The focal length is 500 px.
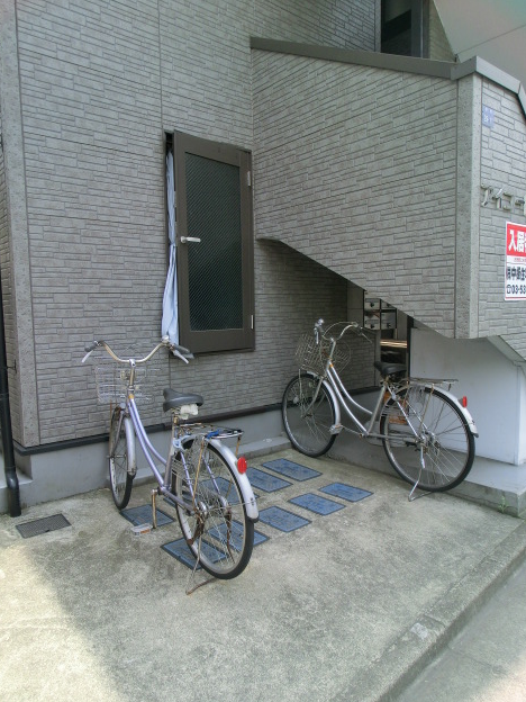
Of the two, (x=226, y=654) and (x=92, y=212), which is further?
(x=92, y=212)

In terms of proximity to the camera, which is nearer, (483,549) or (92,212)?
(483,549)

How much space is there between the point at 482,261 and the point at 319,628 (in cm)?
268

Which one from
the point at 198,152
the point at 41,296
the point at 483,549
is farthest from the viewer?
the point at 198,152

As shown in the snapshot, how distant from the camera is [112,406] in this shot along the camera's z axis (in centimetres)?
424

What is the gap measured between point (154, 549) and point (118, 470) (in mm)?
945

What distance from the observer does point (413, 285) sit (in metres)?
3.95

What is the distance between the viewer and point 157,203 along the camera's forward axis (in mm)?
4627

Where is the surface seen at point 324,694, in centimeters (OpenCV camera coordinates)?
(26, 144, 210)

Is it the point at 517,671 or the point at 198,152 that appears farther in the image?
the point at 198,152

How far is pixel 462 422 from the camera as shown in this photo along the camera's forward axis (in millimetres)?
3912

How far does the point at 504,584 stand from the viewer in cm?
314

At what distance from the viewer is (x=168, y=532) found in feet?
11.5

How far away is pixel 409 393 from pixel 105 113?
3.53m

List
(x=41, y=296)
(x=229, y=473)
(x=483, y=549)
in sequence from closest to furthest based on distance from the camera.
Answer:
(x=229, y=473), (x=483, y=549), (x=41, y=296)

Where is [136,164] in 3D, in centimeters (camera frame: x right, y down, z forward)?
(-113, -166, 448)

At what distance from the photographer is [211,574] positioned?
9.58 feet

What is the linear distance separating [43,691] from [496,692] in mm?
1998

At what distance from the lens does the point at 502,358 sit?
4363mm

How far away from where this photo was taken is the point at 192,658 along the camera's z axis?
2302 millimetres

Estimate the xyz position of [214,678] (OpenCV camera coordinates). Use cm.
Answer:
(-21, 143, 218)

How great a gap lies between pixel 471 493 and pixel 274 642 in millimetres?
2326

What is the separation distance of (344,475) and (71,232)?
3219mm
